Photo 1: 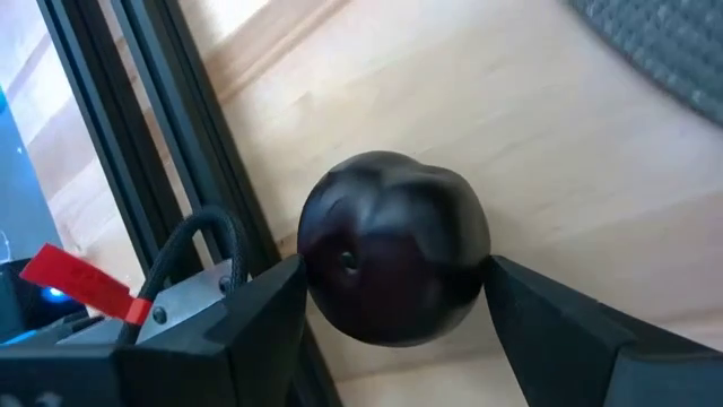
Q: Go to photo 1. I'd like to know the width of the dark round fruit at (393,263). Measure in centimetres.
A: 5.3 centimetres
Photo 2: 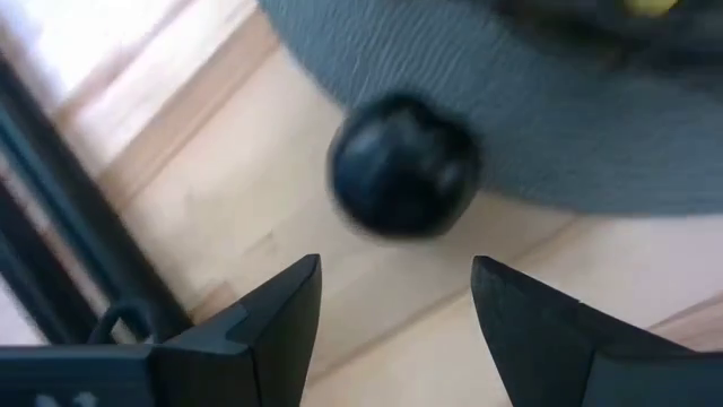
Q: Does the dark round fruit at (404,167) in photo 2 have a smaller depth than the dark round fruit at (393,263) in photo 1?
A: no
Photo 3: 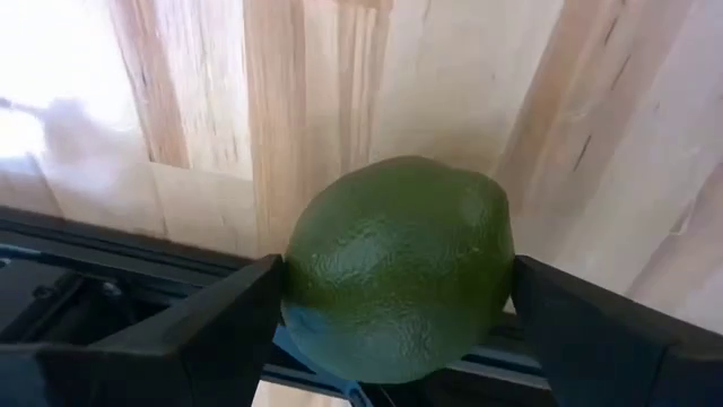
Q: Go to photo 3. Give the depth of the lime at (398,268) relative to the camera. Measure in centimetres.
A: 8.6 centimetres
